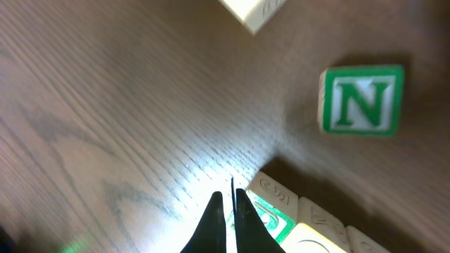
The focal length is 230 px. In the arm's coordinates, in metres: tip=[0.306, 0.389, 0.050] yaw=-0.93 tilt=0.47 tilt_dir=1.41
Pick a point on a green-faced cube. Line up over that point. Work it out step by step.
Green-faced cube: at (361, 90)
Going straight down, the gripper lands at: (251, 172)
Error right in the image ≈ 0.053 m
Error up in the image ≈ 0.049 m
Image right, in the arm's axes = (cos(yaw), sin(yaw)) = (cos(-0.93), sin(-0.93)) = (0.598, -0.802)
Image up, in the arm's axes = (-sin(yaw), cos(yaw)) = (0.802, 0.598)
Move = error right × image right + error up × image up = 0.053 × (0.598, -0.802) + 0.049 × (0.802, 0.598) = (0.071, -0.013) m
Goal = tip + move = (0.306, 0.389) + (0.071, -0.013) = (0.377, 0.376) m
Length of the move = √(0.071² + (-0.013)²) = 0.072 m
Already lined up (within 0.02 m)? 0.072 ≥ 0.02, so no
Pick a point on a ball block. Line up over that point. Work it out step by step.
Ball block: at (361, 239)
Going straight down, the gripper lands at: (251, 172)
Error right in the image ≈ 0.064 m
Error up in the image ≈ -0.031 m
Image right, in the arm's axes = (cos(yaw), sin(yaw)) = (cos(-0.93), sin(-0.93)) = (0.598, -0.802)
Image up, in the arm's axes = (-sin(yaw), cos(yaw)) = (0.802, 0.598)
Move = error right × image right + error up × image up = 0.064 × (0.598, -0.802) + (-0.031) × (0.802, 0.598) = (0.013, -0.070) m
Goal = tip + move = (0.306, 0.389) + (0.013, -0.070) = (0.319, 0.319) m
Length of the move = √(0.013² + (-0.070)²) = 0.071 m
Already lined up (within 0.02 m)? 0.071 ≥ 0.02, so no
